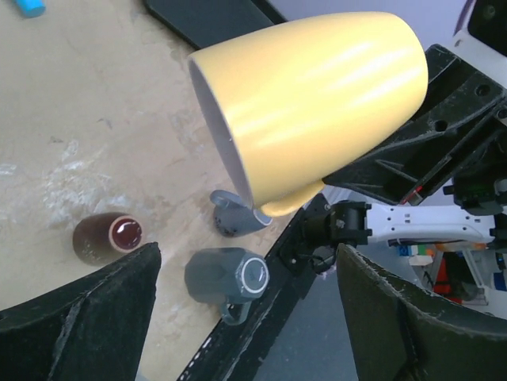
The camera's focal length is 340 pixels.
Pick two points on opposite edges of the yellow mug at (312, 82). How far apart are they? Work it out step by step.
Physical size ≈ 7.1 cm
Edges: (291, 22), (342, 166)
Size in pixels = √((342 - 291)² + (166 - 22)²) = 153 px
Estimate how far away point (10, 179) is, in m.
0.379
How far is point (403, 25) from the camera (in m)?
0.162
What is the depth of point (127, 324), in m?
0.109
